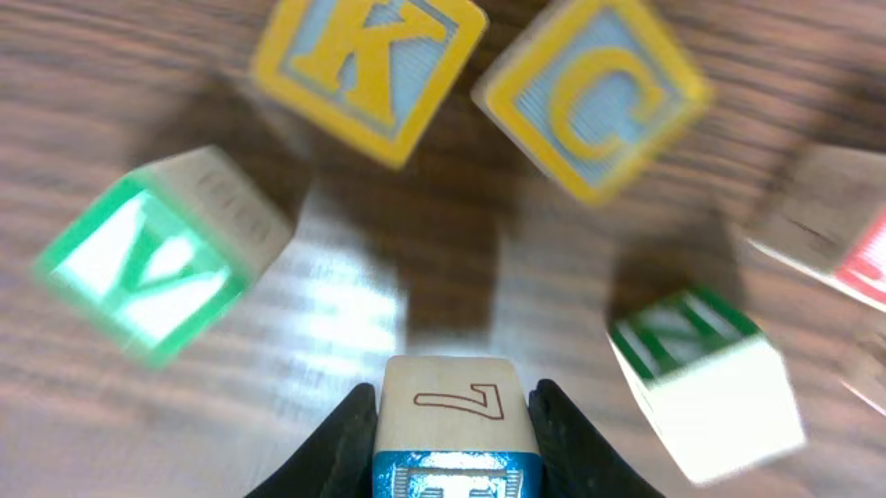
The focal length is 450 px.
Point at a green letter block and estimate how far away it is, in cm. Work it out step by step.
Location: (180, 237)
Edges: (94, 319), (244, 177)
Size in pixels = √((244 - 94)² + (319 - 177)²) = 207 px
Physical size ≈ 4.2 cm
Distance = focal length · physical size / size in pixels = 450 · 4.2 / 207 = 9.1 cm
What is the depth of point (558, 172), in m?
0.082
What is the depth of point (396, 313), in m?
0.125
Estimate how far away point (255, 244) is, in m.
0.096
